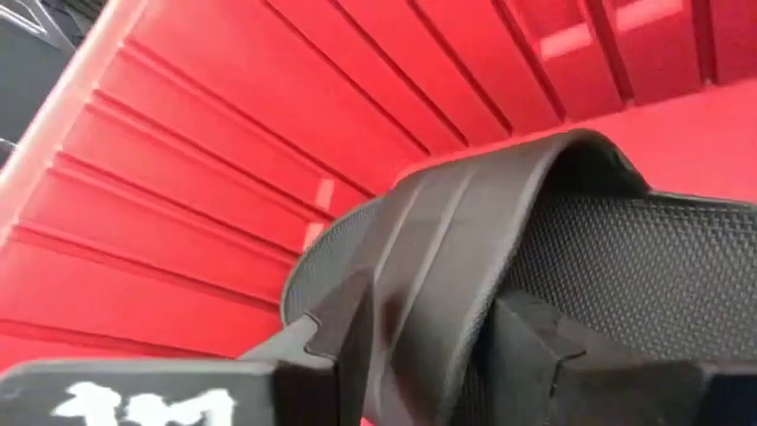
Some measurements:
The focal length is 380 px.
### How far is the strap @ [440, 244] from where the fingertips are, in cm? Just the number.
1.5

